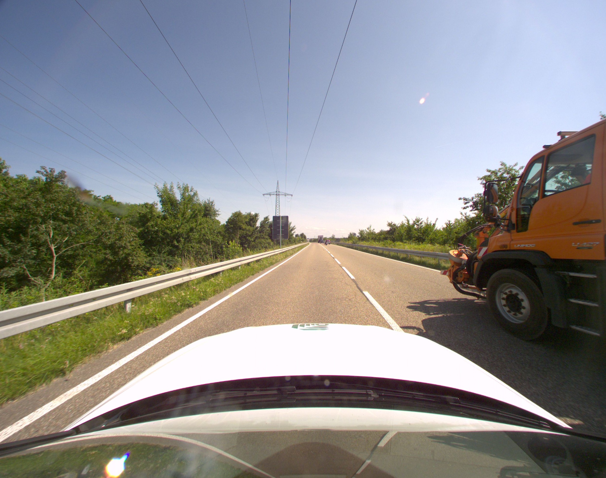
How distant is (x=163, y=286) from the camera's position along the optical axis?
508 cm

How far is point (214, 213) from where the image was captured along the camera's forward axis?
26.8 m

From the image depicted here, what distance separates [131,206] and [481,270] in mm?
57478

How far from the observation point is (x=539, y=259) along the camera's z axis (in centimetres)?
302

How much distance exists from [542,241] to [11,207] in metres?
18.3

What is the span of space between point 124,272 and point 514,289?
1979 cm

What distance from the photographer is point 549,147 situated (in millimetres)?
3132

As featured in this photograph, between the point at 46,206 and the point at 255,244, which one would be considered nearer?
the point at 46,206

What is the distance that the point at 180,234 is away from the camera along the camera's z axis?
14927 mm

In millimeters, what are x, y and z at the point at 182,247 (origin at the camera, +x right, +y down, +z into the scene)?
(-8292, 669, 15101)

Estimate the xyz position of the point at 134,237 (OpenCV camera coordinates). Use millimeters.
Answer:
(-9063, -35, 11864)

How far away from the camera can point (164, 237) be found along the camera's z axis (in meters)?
14.7

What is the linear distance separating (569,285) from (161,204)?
18.9m

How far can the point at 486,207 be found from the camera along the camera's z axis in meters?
3.75

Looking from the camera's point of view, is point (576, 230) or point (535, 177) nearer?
point (576, 230)

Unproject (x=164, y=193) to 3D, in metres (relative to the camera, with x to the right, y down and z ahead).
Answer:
(-10.15, -3.11, 16.13)

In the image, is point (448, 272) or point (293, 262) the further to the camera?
point (293, 262)

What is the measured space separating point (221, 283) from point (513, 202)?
278 inches

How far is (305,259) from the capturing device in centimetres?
1790

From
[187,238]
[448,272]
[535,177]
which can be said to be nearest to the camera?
[535,177]

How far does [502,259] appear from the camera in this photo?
405cm

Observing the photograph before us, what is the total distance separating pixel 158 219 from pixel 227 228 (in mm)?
14841

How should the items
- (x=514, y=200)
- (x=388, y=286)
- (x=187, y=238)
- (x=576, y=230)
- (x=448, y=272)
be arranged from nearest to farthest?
(x=576, y=230) < (x=514, y=200) < (x=448, y=272) < (x=388, y=286) < (x=187, y=238)
